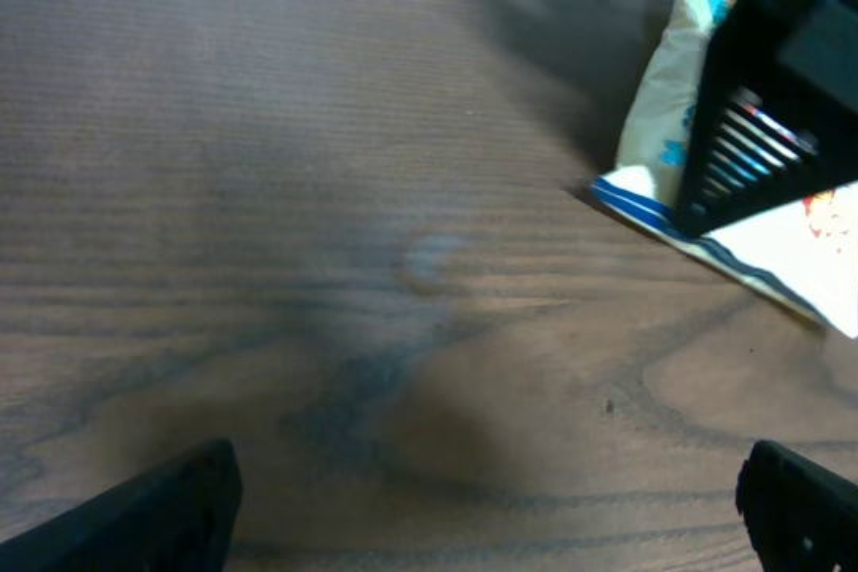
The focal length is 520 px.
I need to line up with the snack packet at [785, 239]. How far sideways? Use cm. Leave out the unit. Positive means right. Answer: 13.4
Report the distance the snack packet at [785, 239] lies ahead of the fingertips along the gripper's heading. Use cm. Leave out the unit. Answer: 14.4
